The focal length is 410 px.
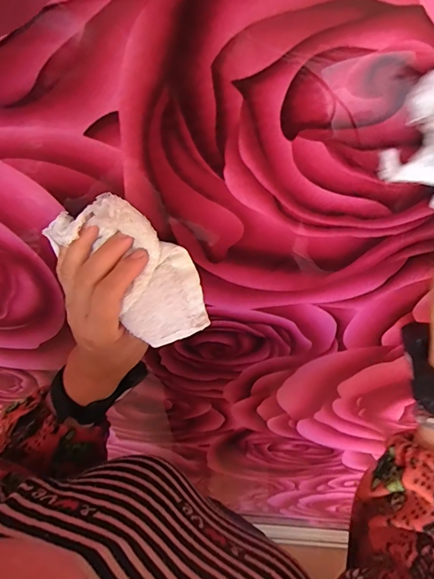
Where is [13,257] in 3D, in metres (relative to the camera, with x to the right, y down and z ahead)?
(-0.188, -0.029, 0.381)

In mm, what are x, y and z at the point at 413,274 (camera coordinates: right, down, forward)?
(171, -13, 360)

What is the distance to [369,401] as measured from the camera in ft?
1.867

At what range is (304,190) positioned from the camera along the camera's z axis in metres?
0.301

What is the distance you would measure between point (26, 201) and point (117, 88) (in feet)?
0.535

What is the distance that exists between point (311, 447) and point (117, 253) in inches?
21.70

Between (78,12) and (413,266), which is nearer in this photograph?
(78,12)

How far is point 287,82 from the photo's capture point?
0.243m

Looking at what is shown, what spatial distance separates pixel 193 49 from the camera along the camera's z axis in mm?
232

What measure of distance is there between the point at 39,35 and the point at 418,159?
230 millimetres

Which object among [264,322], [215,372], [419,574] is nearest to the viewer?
[419,574]

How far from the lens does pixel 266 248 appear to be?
1.150 feet

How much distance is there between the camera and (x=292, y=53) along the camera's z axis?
0.758 feet

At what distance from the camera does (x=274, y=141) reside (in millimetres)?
274

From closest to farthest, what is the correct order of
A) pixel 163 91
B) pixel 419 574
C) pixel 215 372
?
1. pixel 163 91
2. pixel 419 574
3. pixel 215 372

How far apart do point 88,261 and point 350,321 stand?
265 millimetres

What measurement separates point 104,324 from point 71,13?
0.673 ft

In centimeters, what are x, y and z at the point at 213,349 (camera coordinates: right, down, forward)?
(-0.4, 6.9, 48.2)

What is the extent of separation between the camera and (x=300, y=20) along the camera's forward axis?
21.9 cm

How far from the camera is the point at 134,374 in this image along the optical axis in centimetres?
43.3

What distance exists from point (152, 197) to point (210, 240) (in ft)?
0.298
